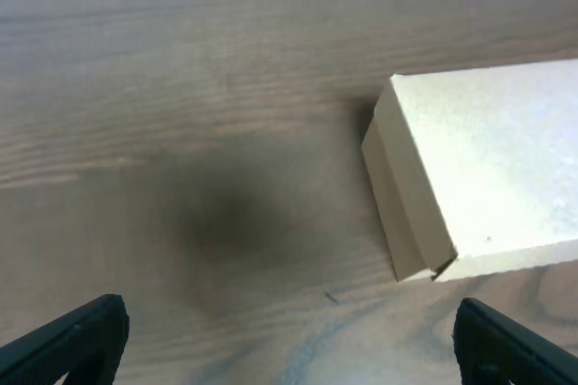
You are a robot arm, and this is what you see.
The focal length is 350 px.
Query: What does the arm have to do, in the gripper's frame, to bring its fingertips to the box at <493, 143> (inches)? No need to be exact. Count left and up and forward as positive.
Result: (-5, 0, 6)
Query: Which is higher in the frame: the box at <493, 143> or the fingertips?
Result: the box at <493, 143>
